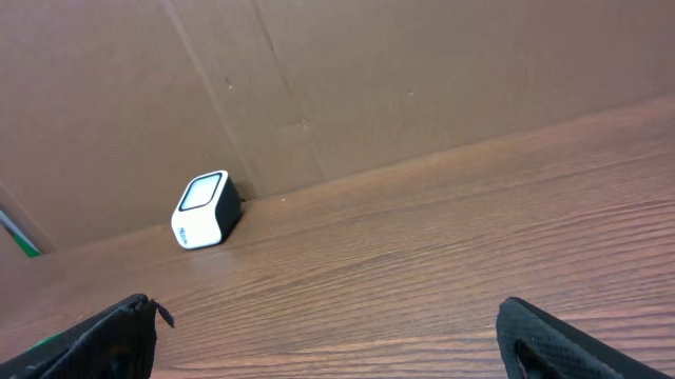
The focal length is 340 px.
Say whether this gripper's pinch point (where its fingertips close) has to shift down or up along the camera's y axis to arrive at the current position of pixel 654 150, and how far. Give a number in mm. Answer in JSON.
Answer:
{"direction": "up", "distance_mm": 81}

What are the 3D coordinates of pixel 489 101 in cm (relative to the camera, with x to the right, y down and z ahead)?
(25.4, -14.1, 55.6)

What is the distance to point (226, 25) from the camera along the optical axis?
55.7 cm

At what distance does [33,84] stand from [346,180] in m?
0.638

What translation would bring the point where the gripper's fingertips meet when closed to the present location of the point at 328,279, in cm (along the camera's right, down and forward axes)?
(-0.7, 7.3, 30.9)

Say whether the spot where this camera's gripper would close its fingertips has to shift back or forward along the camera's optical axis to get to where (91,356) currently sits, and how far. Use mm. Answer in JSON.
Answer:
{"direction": "back", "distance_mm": 24}

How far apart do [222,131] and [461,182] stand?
437mm

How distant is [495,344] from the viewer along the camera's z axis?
0.265m

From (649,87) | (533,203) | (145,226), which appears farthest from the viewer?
(145,226)

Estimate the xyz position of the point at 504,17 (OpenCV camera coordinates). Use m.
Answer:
(0.250, -0.251, 0.497)

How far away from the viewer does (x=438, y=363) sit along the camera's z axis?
0.877 feet

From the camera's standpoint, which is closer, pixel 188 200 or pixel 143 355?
pixel 143 355

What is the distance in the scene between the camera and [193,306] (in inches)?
17.52

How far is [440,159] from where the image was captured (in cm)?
58.3

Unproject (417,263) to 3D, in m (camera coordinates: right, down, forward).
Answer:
(0.091, 0.084, 0.377)

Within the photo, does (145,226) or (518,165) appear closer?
(518,165)

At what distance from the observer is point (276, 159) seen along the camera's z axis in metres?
0.660

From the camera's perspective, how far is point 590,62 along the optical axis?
1.673 ft

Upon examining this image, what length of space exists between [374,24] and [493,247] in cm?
37.2

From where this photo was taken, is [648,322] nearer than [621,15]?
Yes

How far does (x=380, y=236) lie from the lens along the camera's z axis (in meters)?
0.445

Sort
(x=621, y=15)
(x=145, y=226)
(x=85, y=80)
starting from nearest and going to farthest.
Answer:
(x=621, y=15) < (x=85, y=80) < (x=145, y=226)

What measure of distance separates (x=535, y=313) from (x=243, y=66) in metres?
0.594

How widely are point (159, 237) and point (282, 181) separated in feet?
0.918

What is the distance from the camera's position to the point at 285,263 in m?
0.464

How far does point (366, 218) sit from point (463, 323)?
22.6cm

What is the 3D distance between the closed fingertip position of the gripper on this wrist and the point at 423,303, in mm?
257
